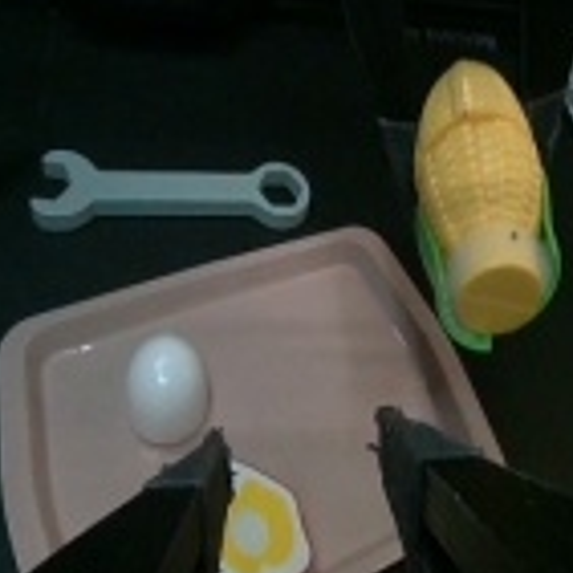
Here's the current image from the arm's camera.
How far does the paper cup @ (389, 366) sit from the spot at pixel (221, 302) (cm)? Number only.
No paper cup in this image.

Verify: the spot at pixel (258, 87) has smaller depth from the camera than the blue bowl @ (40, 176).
Not in frame.

Find a pink tray and give the pixel.
(75, 436)

